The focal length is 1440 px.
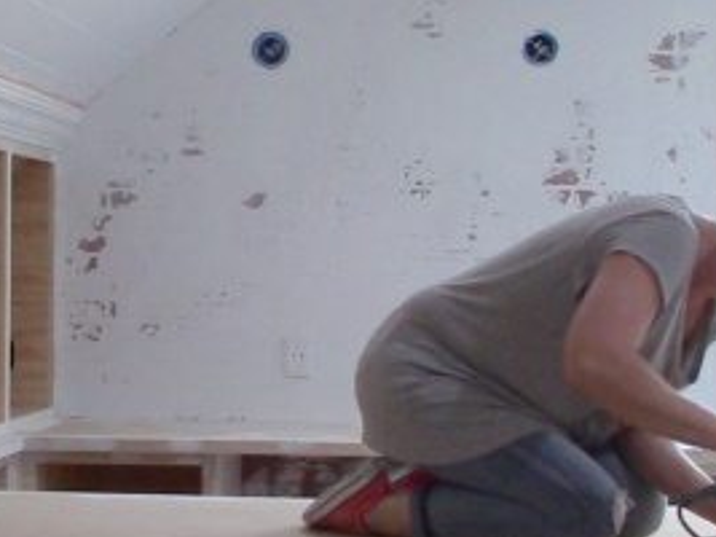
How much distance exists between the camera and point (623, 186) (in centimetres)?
431

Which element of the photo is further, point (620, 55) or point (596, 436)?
point (620, 55)

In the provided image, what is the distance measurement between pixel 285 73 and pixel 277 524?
2027mm

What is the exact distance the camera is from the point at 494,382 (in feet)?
7.83

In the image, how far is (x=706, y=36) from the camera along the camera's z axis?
4305 millimetres

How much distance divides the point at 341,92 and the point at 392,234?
0.45 meters

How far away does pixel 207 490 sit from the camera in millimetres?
4006

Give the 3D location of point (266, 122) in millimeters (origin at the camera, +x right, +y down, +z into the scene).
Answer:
(-276, -441, 4354)

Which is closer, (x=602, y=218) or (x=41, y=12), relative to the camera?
(x=602, y=218)

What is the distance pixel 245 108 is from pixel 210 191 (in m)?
0.27

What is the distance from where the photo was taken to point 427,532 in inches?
95.3

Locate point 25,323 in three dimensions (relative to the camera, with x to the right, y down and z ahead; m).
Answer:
(-1.01, 0.17, 4.32)

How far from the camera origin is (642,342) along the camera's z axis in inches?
87.4

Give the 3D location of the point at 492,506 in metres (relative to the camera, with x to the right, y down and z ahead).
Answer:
(0.22, 0.39, 2.37)

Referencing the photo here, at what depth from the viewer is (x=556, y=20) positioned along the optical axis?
4.32 m

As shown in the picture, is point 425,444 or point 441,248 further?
point 441,248

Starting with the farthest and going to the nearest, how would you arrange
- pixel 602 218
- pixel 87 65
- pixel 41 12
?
pixel 87 65, pixel 41 12, pixel 602 218

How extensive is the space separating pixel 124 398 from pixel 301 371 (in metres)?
0.55

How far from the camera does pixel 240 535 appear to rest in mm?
2485

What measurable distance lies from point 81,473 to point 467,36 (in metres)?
1.76

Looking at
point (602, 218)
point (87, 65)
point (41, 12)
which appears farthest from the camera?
point (87, 65)

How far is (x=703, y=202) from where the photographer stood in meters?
4.30

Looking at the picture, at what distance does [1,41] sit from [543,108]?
1.66 m
